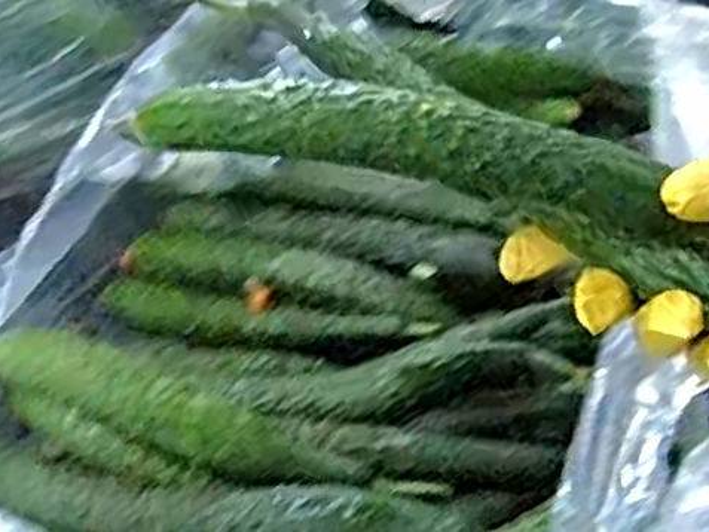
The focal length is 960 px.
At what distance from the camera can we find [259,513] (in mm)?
454

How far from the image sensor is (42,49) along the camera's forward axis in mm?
631

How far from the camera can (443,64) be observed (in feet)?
1.959

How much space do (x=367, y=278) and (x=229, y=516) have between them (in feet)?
0.564

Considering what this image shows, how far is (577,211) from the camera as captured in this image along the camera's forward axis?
37.4cm

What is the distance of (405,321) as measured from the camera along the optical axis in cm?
54.8

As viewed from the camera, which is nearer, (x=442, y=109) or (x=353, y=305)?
(x=442, y=109)

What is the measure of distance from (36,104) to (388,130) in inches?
13.62

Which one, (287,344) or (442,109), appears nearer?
(442,109)

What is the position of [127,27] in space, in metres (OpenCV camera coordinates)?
(-0.153, -0.160, 0.653)

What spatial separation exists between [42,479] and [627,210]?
0.329 metres

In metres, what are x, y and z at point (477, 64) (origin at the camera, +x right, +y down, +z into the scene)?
(0.076, -0.124, 0.590)

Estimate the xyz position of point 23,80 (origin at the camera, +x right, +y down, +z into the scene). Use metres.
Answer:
(-0.214, -0.120, 0.632)

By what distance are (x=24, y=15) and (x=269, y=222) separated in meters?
0.201

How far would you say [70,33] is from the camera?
634mm

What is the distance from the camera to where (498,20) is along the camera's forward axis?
22.75 inches

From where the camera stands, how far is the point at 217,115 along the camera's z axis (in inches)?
15.95

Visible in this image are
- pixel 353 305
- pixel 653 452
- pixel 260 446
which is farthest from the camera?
pixel 353 305

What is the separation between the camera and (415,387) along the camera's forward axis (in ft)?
1.683

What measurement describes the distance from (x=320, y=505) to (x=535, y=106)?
284mm

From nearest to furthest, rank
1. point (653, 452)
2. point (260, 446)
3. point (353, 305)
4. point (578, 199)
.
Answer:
1. point (578, 199)
2. point (653, 452)
3. point (260, 446)
4. point (353, 305)

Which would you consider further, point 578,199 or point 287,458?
point 287,458

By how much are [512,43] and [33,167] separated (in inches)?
12.71
